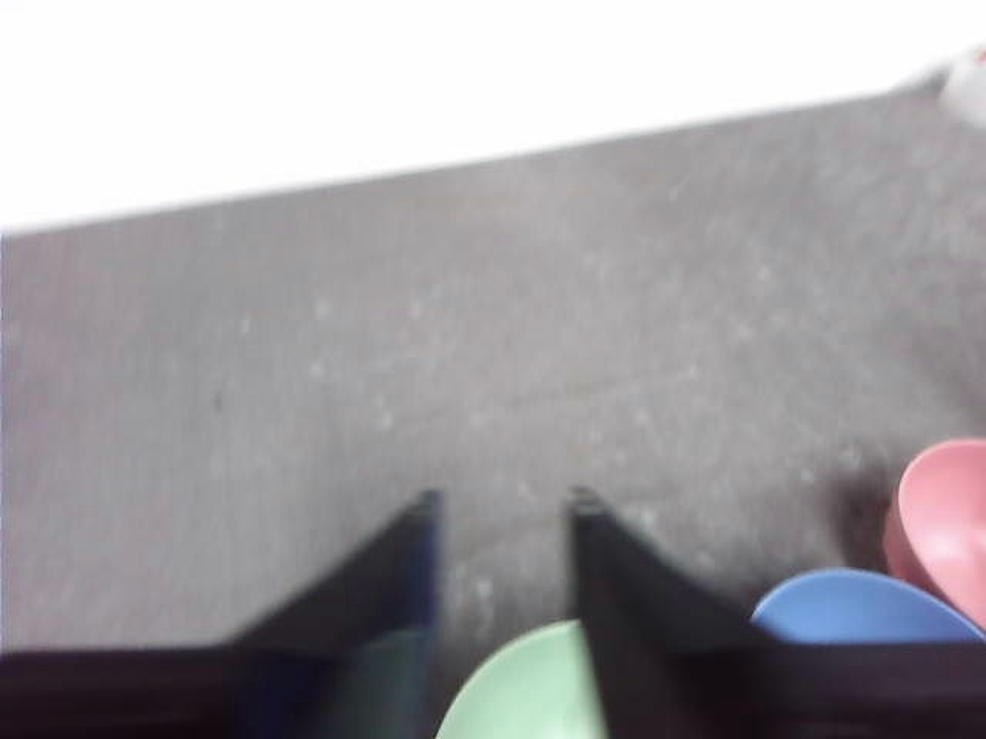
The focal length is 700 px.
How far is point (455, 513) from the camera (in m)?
0.49
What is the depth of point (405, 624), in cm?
10.1
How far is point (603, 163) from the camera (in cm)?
83.3
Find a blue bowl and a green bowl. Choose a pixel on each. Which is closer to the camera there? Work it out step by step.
Blue bowl: at (861, 608), depth ≈ 40.9 cm
Green bowl: at (526, 695), depth ≈ 37.1 cm
Compare the depths: 37.1 < 40.9
Answer: green bowl
